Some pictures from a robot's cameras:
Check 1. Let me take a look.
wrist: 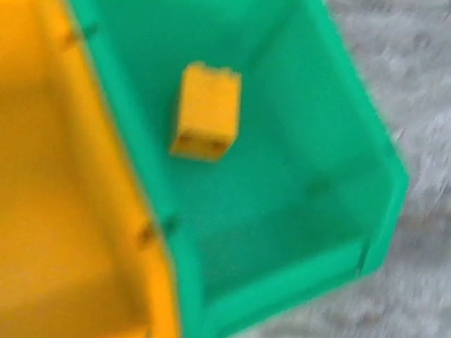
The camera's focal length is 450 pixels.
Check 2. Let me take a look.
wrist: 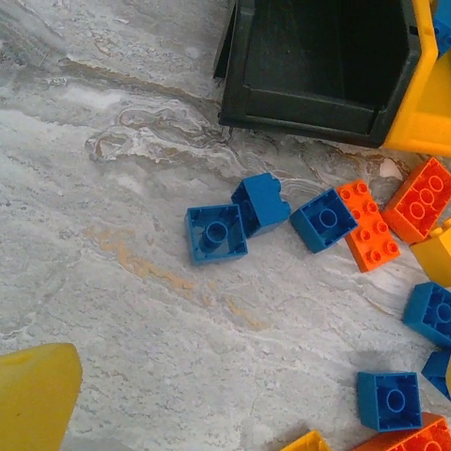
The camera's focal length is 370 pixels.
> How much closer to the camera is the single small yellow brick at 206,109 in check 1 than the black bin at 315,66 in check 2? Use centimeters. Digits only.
6.2
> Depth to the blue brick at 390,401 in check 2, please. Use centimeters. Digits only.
22.9
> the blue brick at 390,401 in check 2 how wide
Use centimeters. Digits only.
3.8
